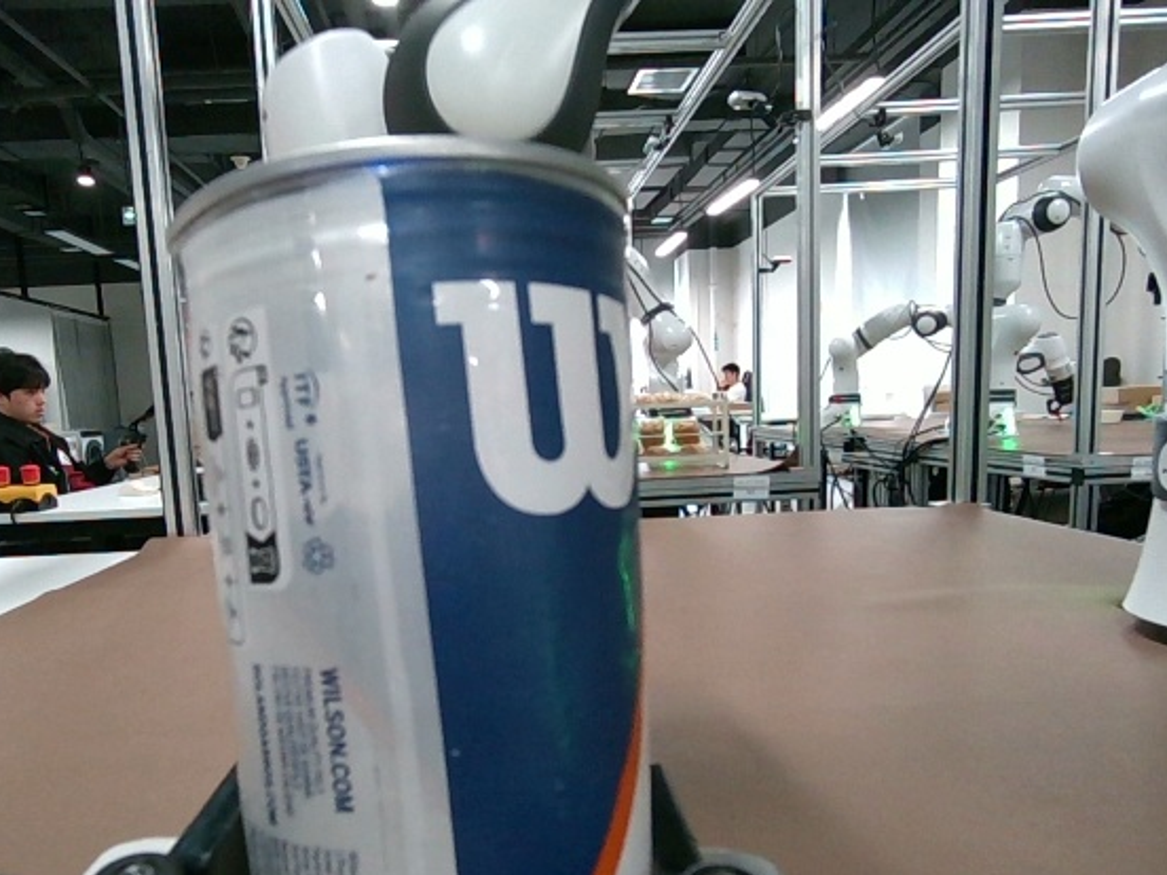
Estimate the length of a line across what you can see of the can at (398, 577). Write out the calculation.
Real size ≈ 5.8 cm
Edges: (221, 586), (638, 567)
Apparent size = √((638 − 221)² + (586 − 567)²) = 417 px
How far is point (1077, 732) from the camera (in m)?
0.422
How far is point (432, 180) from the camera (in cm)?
9.8
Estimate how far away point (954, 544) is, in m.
0.912
